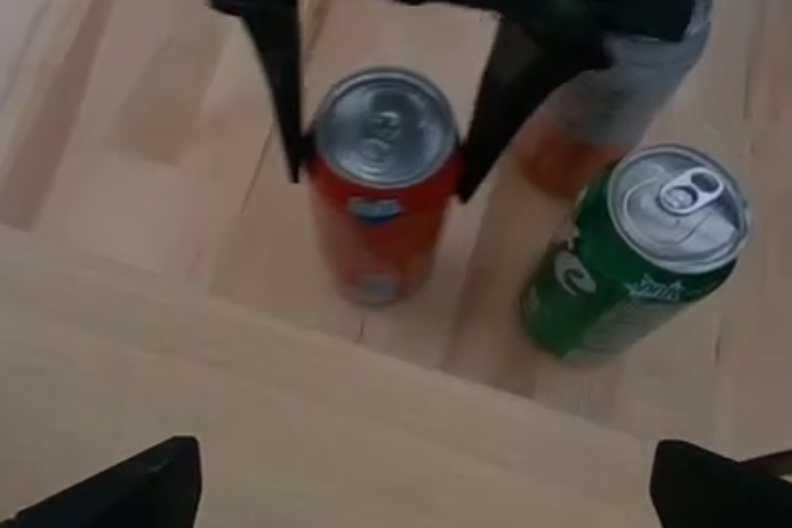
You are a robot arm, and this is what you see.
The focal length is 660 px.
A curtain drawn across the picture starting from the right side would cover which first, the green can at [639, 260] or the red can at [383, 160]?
The green can.
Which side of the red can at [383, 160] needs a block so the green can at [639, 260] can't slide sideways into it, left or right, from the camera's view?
Right.
